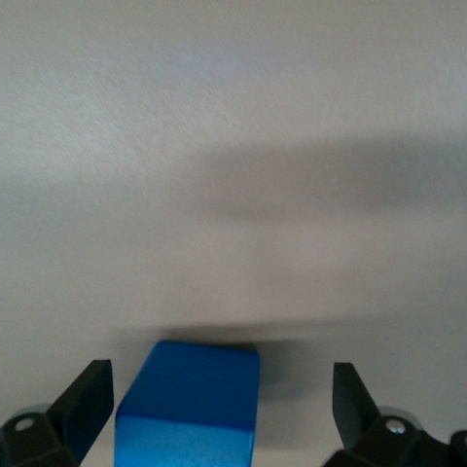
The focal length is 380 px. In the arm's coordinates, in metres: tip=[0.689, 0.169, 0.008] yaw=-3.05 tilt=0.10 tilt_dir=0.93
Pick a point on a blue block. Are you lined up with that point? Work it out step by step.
Blue block: at (187, 411)
Going straight down, the gripper lands at: (226, 372)
Gap right in the picture ~ -0.009 m
Gap up in the picture ~ 0.007 m, after correcting for the viewing angle (in raw pixels, the point is below the landing spot)
Picture right, in the arm's axes = (cos(yaw), sin(yaw)) = (cos(-3.05), sin(-3.05)) = (-0.996, -0.091)
Picture up, in the arm's axes = (-sin(yaw), cos(yaw)) = (0.091, -0.996)
Move = gap right * picture right + gap up * picture up = -0.009 * (-0.996, -0.091) + 0.007 * (0.091, -0.996) = (0.010, -0.006) m
New position = tip + move = (0.689, 0.169) + (0.010, -0.006) = (0.699, 0.163) m
Length of the move = sqrt(0.010**2 + (-0.006)**2) = 0.012 m
Lined up (within 0.02 m)? 0.012 < 0.02, so yes
